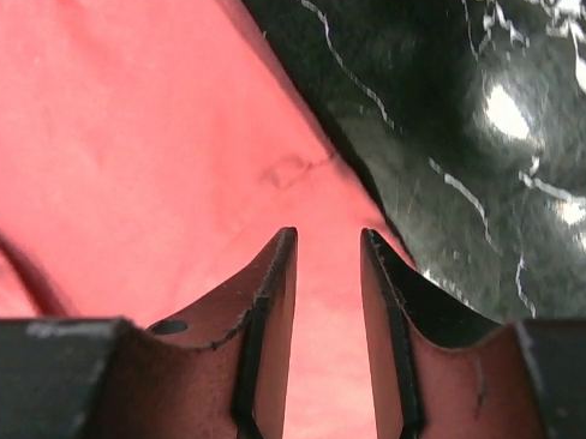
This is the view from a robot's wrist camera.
<question>Need the left-right offset of the pink t-shirt at column 131, row 139 wrt the fingertips. Report lengths in cm. Round it.</question>
<answer>10 left</answer>
<question>In the approach direction, what's the distance between the fingertips and the pink t-shirt at column 131, row 139? Report lengths in cm. Round it.</question>
<answer>9</answer>
